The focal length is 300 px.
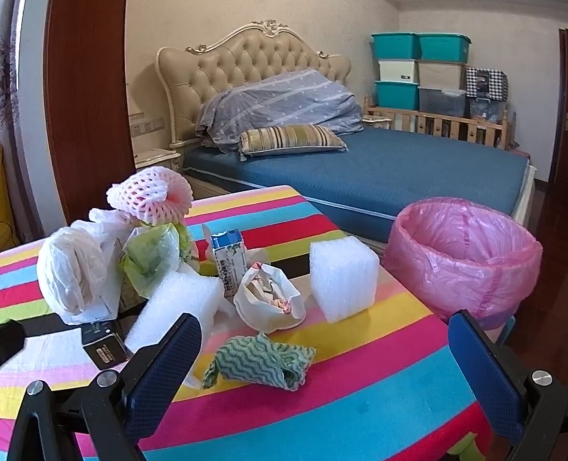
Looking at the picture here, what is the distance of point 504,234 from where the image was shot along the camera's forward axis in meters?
0.41

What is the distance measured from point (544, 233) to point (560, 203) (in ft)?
3.42

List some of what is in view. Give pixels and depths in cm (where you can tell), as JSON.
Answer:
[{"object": "pink foam fruit net", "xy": [152, 194]}, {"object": "green wavy cloth", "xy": [261, 361], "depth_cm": 20.1}, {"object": "blue bed", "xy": [372, 170], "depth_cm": 118.7}, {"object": "pink liner", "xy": [464, 252]}, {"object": "striped tablecloth", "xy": [324, 440], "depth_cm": 16.3}, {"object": "blue-white carton", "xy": [229, 259], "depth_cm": 28.6}]

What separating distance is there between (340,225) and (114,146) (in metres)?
0.82

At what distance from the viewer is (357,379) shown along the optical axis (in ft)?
0.67

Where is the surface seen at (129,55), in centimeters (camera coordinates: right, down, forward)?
(-107.9, -114.7, 155.4)

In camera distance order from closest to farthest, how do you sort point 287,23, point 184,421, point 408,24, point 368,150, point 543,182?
1. point 184,421
2. point 368,150
3. point 287,23
4. point 543,182
5. point 408,24

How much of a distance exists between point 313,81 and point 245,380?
2.19m

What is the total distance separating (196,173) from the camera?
1.87 meters

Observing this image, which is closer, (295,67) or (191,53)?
(191,53)

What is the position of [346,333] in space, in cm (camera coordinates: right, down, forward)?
(5.4, 9.2, 25.1)

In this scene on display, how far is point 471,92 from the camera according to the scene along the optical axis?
2.34 m

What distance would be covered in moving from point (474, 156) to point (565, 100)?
2.19m

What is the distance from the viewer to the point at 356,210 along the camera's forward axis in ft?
3.30

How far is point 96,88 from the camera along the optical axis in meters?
0.66

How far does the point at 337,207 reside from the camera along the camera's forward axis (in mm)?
1068

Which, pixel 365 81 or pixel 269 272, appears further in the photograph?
pixel 365 81

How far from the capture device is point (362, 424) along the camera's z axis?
170 mm
